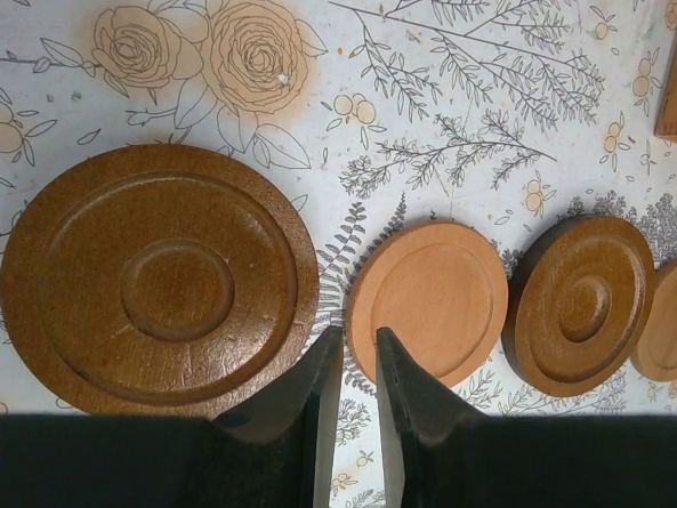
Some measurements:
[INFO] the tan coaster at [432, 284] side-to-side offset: Right: 3.5 cm
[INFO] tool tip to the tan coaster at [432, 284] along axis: 5.5 cm
